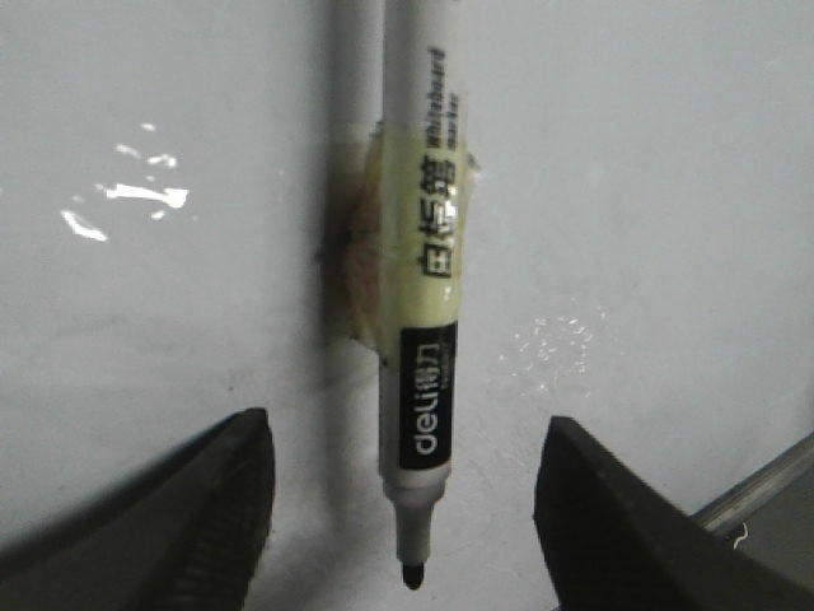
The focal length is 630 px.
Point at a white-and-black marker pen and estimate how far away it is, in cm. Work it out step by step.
Pixel: (422, 320)
Edges: (380, 293), (459, 295)
Size in pixels = √((459 - 380)² + (295 - 293)²) = 79 px
Actual size ≈ 1.5 cm
Depth = focal length · actual size / size in pixels = 630 · 1.5 / 79 = 12.0 cm
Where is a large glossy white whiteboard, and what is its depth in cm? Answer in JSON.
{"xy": [662, 167], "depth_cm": 18.8}
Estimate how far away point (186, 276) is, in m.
0.110
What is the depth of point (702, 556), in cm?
7.3
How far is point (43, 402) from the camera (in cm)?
10.1
